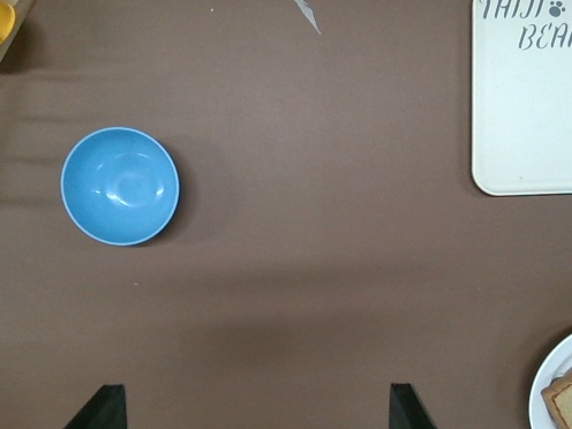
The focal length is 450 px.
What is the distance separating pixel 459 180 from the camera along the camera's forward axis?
559mm

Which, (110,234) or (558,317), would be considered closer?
(110,234)

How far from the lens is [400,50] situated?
21.62 inches

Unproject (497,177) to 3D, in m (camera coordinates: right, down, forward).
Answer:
(0.265, -0.047, 0.557)

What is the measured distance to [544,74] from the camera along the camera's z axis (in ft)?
1.808

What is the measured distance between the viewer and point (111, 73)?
54.8 cm

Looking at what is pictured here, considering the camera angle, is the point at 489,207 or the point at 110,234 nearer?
the point at 110,234

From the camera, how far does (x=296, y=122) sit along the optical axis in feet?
1.817

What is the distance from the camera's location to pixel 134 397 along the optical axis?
0.574 meters

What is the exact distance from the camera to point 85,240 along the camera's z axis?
1.841ft

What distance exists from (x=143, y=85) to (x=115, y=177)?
0.117 m

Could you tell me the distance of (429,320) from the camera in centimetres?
57.0

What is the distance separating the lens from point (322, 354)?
57.2 centimetres

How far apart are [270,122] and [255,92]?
41 mm

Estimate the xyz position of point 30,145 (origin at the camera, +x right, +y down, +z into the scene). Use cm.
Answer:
(-31.7, -8.5, 55.4)

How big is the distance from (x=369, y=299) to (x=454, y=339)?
0.407 ft

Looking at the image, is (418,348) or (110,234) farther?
(418,348)

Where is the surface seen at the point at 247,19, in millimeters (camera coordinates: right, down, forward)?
(-47, -237, 546)

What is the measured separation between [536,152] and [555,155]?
0.078ft

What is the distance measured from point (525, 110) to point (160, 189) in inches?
18.14

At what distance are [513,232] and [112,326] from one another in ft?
1.726
